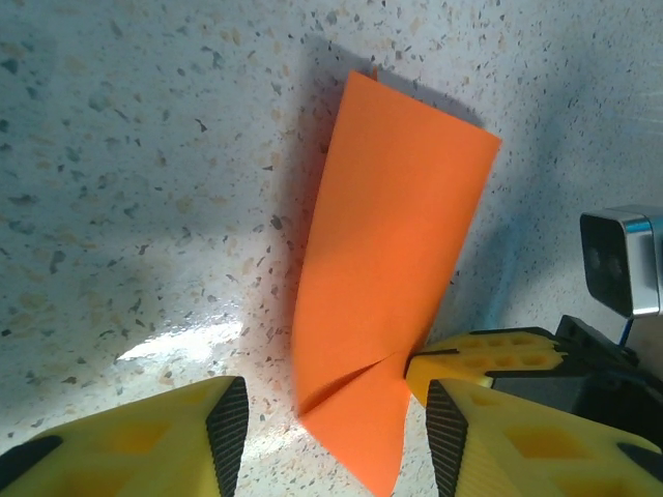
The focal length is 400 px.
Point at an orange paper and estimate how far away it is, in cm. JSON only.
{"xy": [406, 173], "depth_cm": 14.0}
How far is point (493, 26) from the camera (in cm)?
15.6
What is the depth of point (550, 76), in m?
0.20
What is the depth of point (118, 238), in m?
0.09
